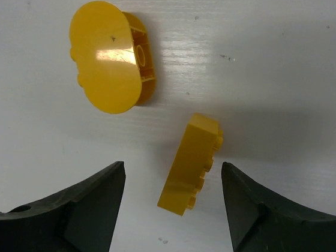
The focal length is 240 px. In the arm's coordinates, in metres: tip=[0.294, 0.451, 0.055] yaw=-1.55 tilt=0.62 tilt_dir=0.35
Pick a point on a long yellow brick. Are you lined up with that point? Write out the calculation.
Long yellow brick: pixel (190, 166)
Going straight down, the gripper lands at: (172, 167)
Error right in the image ≈ 0.012 m
Error up in the image ≈ 0.002 m
Image right, in the arm's axes = (cos(yaw), sin(yaw)) = (cos(-1.55), sin(-1.55)) = (0.021, -1.000)
Image up, in the arm's axes = (-sin(yaw), cos(yaw)) = (1.000, 0.021)
Move = error right · image right + error up · image up = 0.012 · (0.021, -1.000) + 0.002 · (1.000, 0.021) = (0.002, -0.012) m
New position = tip + move = (0.294, 0.451) + (0.002, -0.012) = (0.296, 0.439) m
Length of the move = √(0.002² + (-0.012)²) = 0.012 m
Lined up (within 0.02 m)? 0.012 < 0.02, so yes
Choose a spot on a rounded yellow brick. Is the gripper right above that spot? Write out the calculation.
Rounded yellow brick: pixel (110, 57)
Going straight down, the gripper lands at: (172, 167)
Error right in the image ≈ -0.036 m
Error up in the image ≈ 0.067 m
Image right, in the arm's axes = (cos(yaw), sin(yaw)) = (cos(-1.55), sin(-1.55)) = (0.021, -1.000)
Image up, in the arm's axes = (-sin(yaw), cos(yaw)) = (1.000, 0.021)
Move = error right · image right + error up · image up = -0.036 · (0.021, -1.000) + 0.067 · (1.000, 0.021) = (0.066, 0.037) m
New position = tip + move = (0.294, 0.451) + (0.066, 0.037) = (0.360, 0.488) m
Length of the move = √(0.066² + 0.037²) = 0.076 m
Lined up (within 0.02 m)? 0.076 ≥ 0.02, so no
